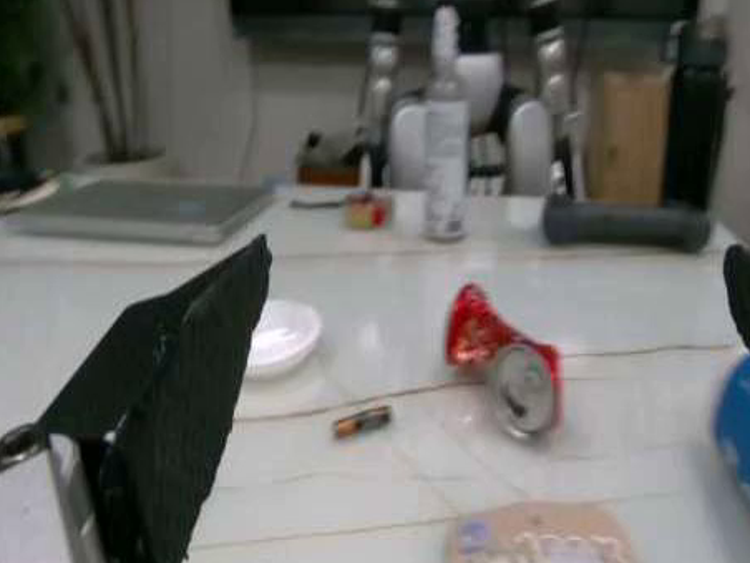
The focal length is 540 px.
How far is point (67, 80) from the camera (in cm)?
263.4
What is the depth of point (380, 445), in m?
0.381
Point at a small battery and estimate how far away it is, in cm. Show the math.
Position in the image: (359, 424)
Opposite edges: (333, 430), (392, 412)
Size in pixels = √((392 - 333)² + (430 - 412)²) = 62 px
Real size ≈ 4.3 cm
Distance from the camera = focal length · real size / size in pixels = 540 · 4.3 / 62 = 37.5 cm
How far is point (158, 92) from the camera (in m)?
2.603
